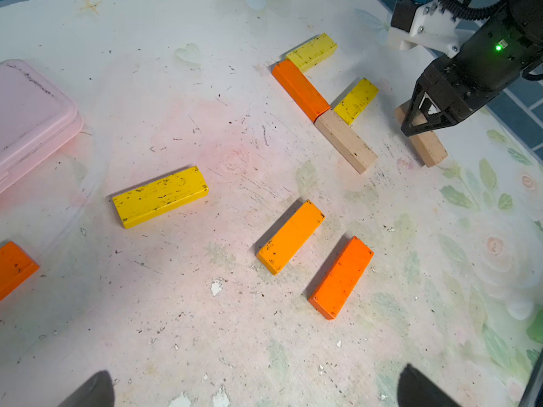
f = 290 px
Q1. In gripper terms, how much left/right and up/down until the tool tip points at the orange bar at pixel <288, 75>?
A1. 0.044 metres to the right and 0.061 metres up in the gripper's frame.

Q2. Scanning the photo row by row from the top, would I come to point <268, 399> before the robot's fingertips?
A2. No.

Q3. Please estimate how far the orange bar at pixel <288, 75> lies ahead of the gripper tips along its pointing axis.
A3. 0.351 metres from the fingertips.

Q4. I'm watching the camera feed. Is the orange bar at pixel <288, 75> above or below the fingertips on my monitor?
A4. The orange bar at pixel <288, 75> appears above the fingertips in the photo.

